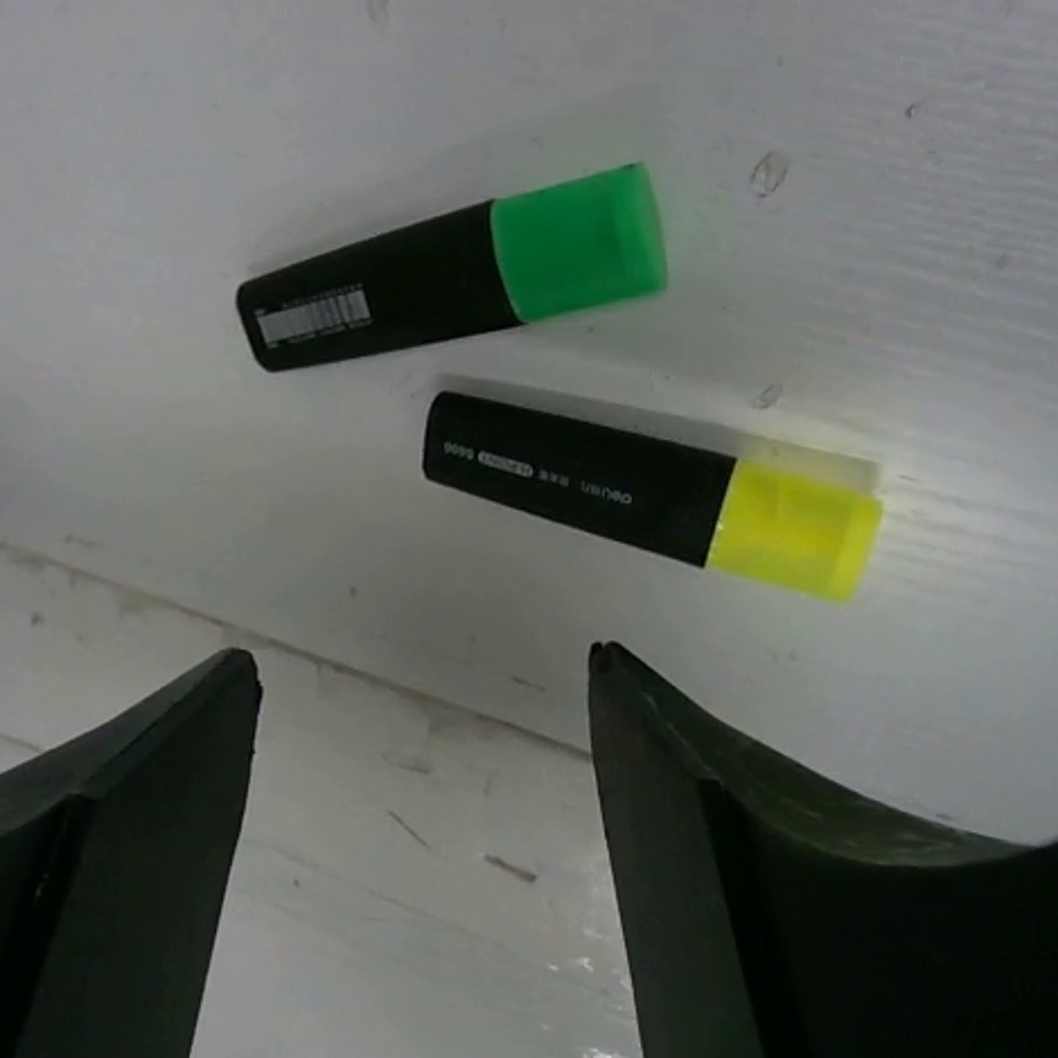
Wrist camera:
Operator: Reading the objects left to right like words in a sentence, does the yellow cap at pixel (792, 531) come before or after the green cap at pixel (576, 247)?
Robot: after
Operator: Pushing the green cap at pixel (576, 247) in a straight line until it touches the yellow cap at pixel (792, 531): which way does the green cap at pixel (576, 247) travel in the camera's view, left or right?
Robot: right
